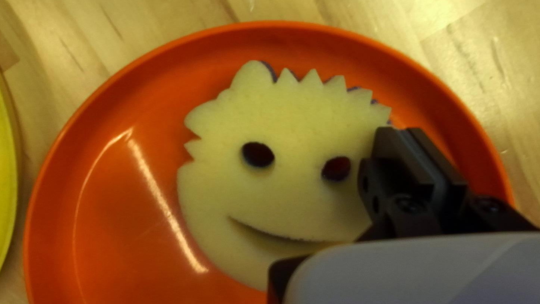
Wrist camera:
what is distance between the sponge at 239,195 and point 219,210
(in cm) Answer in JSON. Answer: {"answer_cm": 1.2}
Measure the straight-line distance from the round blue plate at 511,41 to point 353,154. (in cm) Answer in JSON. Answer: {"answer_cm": null}
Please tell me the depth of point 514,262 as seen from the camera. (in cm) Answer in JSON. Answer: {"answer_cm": 7.7}
